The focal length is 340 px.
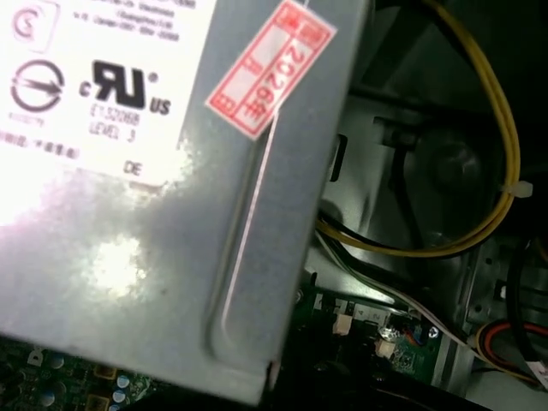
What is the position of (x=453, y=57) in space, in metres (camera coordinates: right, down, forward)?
(0.070, -0.059, 0.130)

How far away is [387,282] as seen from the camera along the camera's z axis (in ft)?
0.571

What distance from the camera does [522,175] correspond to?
17.0 cm

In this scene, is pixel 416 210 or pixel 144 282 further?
pixel 416 210

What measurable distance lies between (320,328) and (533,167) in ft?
0.438

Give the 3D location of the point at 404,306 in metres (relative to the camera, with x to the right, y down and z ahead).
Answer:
(0.069, 0.051, 0.177)

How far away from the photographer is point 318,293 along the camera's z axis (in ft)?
0.581

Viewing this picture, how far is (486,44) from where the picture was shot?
11.6cm

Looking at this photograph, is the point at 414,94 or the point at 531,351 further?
the point at 414,94

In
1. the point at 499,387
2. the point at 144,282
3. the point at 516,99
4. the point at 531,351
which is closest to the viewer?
the point at 144,282

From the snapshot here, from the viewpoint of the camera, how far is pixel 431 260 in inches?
7.36

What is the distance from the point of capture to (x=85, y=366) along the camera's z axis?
0.578 feet

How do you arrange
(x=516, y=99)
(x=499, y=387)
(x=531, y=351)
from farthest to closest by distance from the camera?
(x=499, y=387), (x=516, y=99), (x=531, y=351)

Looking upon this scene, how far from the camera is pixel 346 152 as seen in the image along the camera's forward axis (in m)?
0.190

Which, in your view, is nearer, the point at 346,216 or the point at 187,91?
the point at 187,91

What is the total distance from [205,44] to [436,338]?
186mm

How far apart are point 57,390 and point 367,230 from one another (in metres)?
0.185

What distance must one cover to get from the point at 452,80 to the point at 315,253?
105 millimetres

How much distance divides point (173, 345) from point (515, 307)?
0.127 m

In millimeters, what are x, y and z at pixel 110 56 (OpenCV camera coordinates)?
(-18, -17, 37)

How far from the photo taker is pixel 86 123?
0.036 metres

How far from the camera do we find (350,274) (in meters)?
0.169

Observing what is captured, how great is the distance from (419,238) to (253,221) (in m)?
0.172
